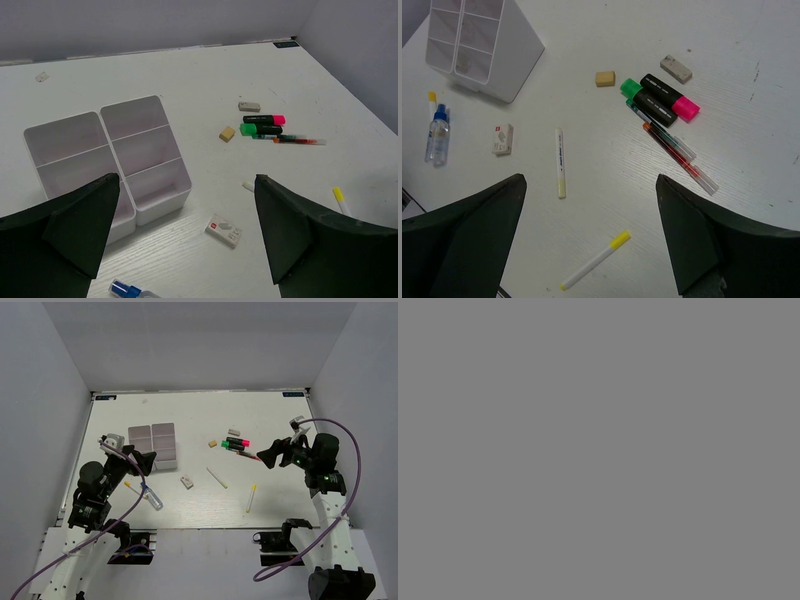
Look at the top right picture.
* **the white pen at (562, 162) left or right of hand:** left
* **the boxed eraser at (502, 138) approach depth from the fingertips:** 21.3 cm
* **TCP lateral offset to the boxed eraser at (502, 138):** left 17.2 cm
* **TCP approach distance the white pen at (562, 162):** 15.8 cm
